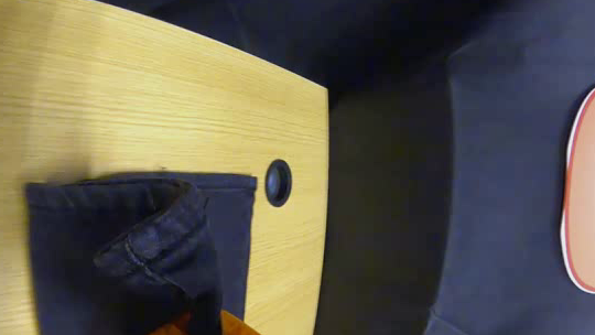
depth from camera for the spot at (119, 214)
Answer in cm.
18.4
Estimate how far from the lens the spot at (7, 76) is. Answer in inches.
5.5
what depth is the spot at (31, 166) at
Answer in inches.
6.2
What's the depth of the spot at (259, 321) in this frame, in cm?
37.5
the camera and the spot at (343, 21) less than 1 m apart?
Yes
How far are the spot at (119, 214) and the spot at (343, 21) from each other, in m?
0.442
